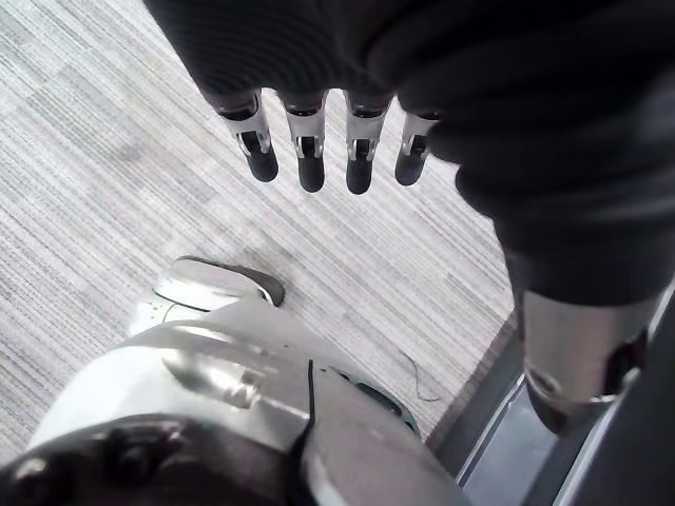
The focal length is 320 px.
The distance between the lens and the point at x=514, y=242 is 70 mm.
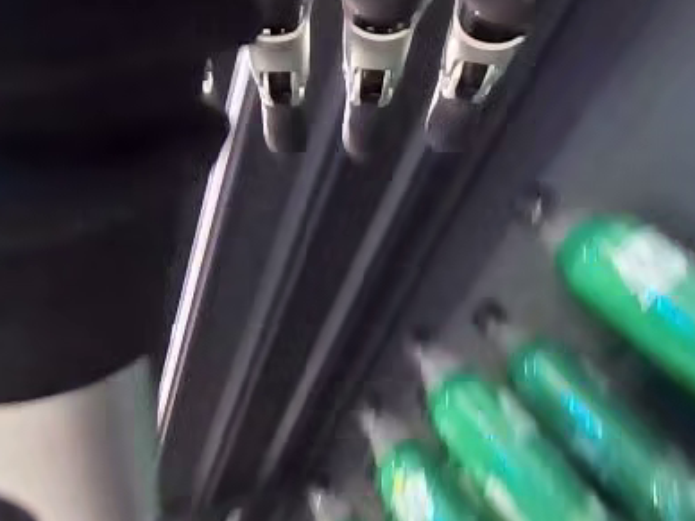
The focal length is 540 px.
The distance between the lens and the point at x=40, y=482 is 112 mm.
